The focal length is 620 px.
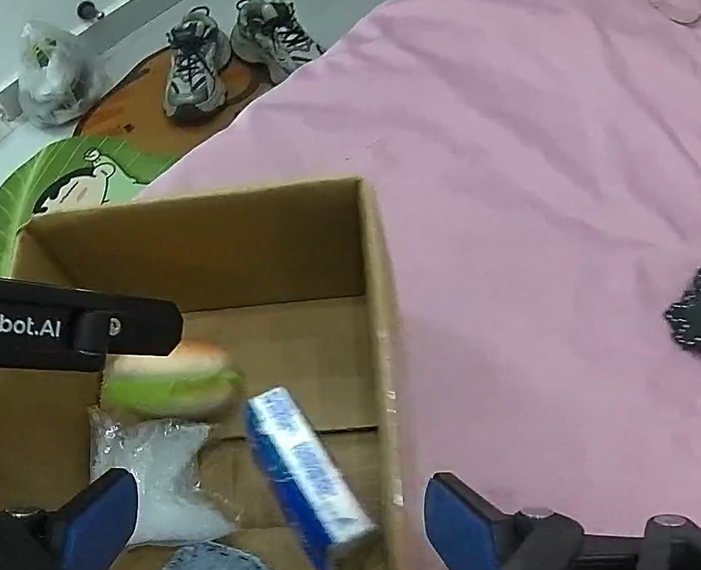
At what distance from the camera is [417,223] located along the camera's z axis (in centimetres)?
34.8

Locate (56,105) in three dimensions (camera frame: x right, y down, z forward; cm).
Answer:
(-55.8, -35.9, 106.9)

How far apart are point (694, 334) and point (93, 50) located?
3.867ft

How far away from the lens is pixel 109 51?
4.049 feet

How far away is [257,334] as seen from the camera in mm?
311

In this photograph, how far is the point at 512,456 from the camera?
0.899 feet

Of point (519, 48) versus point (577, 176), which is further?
point (519, 48)

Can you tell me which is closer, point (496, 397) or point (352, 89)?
point (496, 397)

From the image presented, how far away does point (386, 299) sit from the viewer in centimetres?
22.7

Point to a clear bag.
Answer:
(148, 468)

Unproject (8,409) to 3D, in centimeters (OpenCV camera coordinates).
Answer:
(-13.7, 4.9, 21.8)

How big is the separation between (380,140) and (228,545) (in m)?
0.252

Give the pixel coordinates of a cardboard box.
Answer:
(376, 300)

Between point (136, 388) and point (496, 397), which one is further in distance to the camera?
point (496, 397)

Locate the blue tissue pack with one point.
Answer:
(307, 481)

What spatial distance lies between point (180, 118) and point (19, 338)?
100.8cm

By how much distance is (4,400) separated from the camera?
0.710 ft

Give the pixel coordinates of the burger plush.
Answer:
(177, 379)

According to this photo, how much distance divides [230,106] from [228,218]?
2.962ft

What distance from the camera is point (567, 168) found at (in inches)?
14.24

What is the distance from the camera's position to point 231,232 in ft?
0.878
